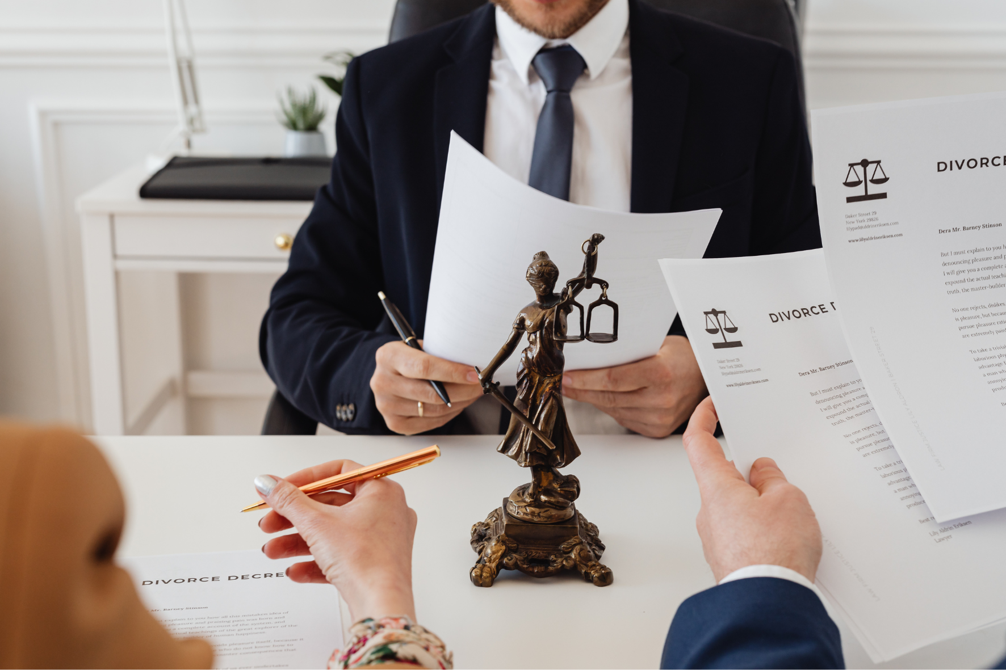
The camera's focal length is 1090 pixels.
**Distance of the gold pen seen at [364, 473] relative to the black ballpoint pen seen at [410, 339]? Use metres. Tell me briefly.**
Close to 0.22 m.

**Depth estimate for the gold pen seen at [364, 473], please. Use metres. Tell me briefly.**
Roughly 0.72 m.

**i need the depth for the bronze lady justice statue seen at [543, 439]
Use metres. Tell me briefly.**
0.72 m from the camera.

